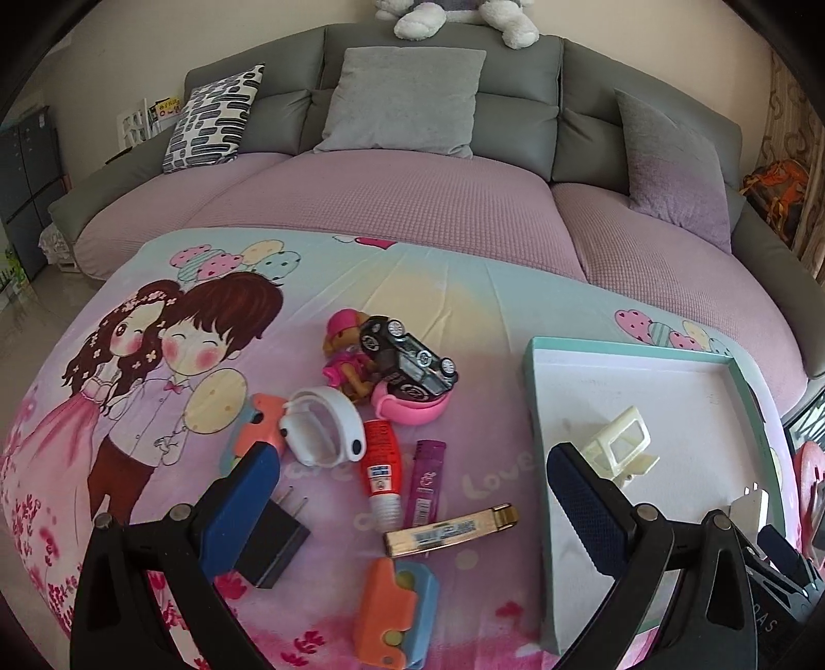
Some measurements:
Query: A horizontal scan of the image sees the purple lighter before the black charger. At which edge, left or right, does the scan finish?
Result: left
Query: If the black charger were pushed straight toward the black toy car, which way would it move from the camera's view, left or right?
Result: right
